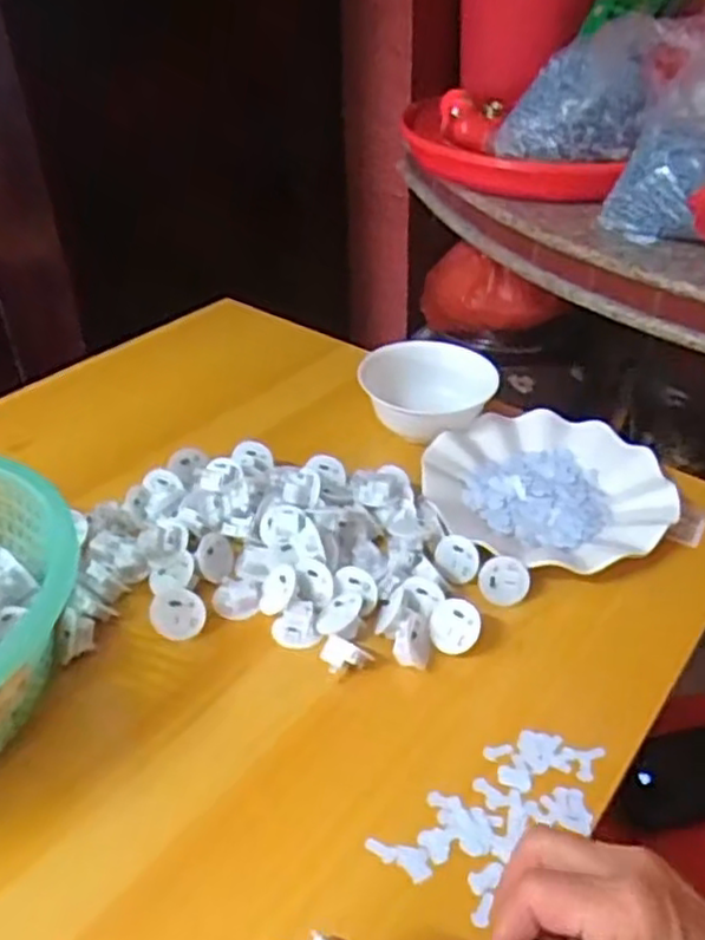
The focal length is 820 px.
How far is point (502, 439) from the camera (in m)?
0.615
